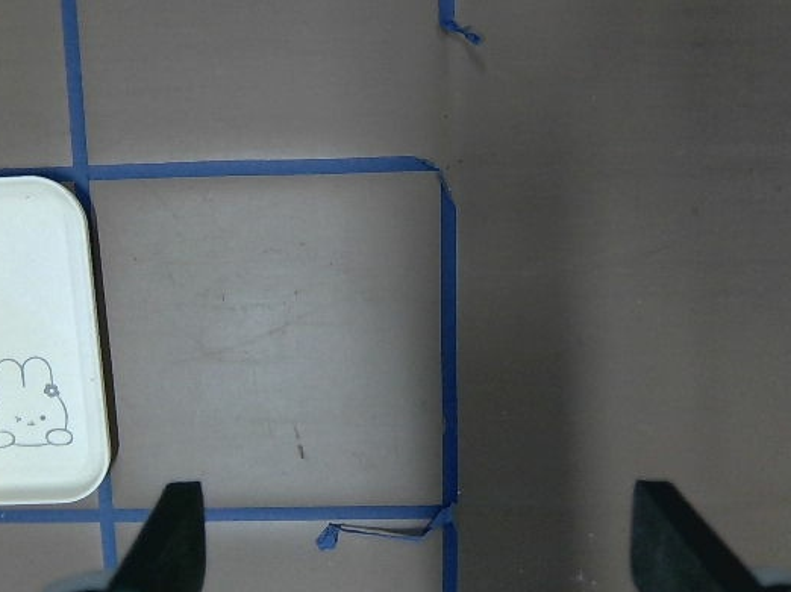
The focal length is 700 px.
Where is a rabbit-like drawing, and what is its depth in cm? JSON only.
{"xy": [28, 414], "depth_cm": 48.5}
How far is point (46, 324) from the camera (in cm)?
47.6
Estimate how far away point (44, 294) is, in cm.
47.4
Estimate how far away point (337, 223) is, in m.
0.463
